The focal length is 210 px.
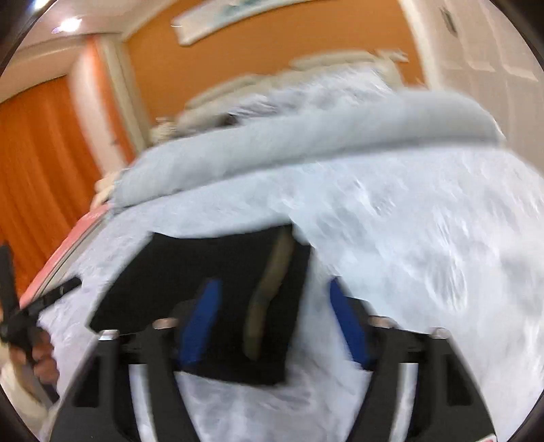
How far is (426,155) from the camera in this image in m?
0.401

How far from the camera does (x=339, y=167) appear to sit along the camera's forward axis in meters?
0.479

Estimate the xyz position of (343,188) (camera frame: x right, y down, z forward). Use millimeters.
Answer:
(134, -76, 383)

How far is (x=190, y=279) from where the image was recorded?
0.231 metres

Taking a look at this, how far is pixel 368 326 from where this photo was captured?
0.244 feet

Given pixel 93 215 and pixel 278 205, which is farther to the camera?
pixel 93 215

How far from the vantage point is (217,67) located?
1.381 meters

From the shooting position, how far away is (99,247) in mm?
598

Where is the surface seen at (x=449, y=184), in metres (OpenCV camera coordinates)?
(0.327, -0.083, 0.285)

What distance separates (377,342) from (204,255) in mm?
230

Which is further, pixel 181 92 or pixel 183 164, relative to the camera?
pixel 181 92

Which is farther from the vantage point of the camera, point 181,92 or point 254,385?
point 181,92

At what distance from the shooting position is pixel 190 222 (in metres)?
0.477

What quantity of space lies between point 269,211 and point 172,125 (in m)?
1.923

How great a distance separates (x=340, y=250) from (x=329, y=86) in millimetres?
923

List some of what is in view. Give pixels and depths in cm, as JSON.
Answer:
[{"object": "pants", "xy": [203, 258], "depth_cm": 25.3}]

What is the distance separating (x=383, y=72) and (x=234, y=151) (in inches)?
48.91

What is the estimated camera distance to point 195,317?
8.4 cm
